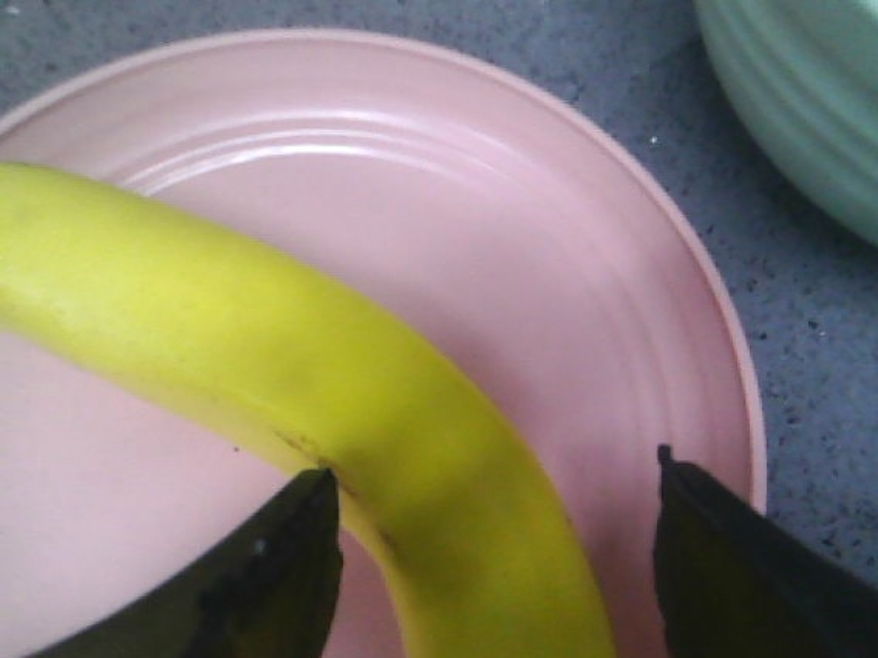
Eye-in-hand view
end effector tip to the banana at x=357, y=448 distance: 0.033 m
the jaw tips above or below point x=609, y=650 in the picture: above
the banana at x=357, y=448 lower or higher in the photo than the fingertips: higher
